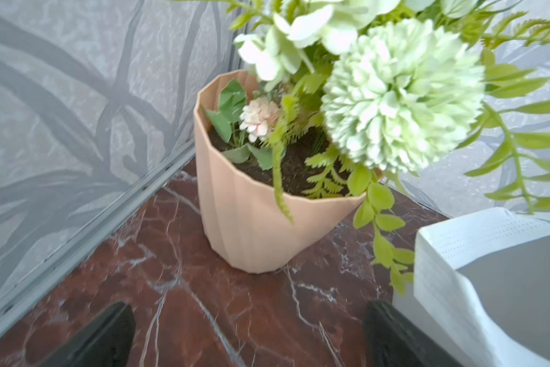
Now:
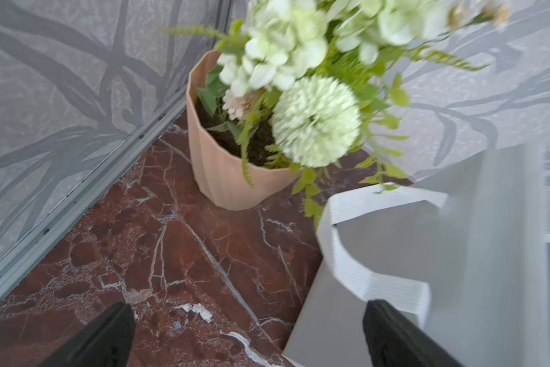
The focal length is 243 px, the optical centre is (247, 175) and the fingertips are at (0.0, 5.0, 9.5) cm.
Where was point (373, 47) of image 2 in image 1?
out of view
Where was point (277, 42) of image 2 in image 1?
out of view
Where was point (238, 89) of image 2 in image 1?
[266, 69]
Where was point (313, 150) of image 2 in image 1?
[409, 132]
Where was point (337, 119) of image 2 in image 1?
[449, 75]
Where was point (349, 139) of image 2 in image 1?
[473, 109]
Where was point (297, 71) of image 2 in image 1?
[362, 19]
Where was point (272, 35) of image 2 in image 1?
out of view
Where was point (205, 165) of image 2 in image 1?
[218, 205]
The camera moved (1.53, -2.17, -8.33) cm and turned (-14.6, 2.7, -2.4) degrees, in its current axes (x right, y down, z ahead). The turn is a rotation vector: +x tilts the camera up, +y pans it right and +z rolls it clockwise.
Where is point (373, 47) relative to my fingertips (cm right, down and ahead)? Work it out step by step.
In image 1: out of view, so can't triangulate
Depth by eye ≈ 18.5 cm
Right of the camera ≈ 9.6 cm
Down from the camera ≈ -9.1 cm
From the fingertips = (right, down, depth) − fingertips = (9.6, -9.1, 18.5) − (0.0, 5.0, 9.5) = (9.6, -14.1, 9.0) cm
Between the fingers? no
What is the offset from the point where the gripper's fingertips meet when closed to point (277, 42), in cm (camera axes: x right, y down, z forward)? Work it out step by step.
In image 1: out of view, so can't triangulate
Depth by eye ≈ 17.1 cm
Right of the camera ≈ 2.1 cm
Down from the camera ≈ -8.7 cm
From the fingertips = (right, down, depth) − fingertips = (2.1, -8.7, 17.1) − (0.0, 5.0, 9.5) = (2.1, -13.7, 7.6) cm
Between the fingers? no
